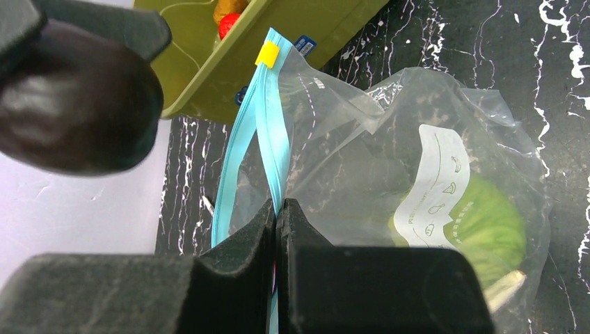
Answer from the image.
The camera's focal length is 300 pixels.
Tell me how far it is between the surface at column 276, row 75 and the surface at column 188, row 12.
0.449 m
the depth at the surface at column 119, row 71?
0.114 m
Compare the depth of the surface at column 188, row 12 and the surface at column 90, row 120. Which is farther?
The surface at column 188, row 12
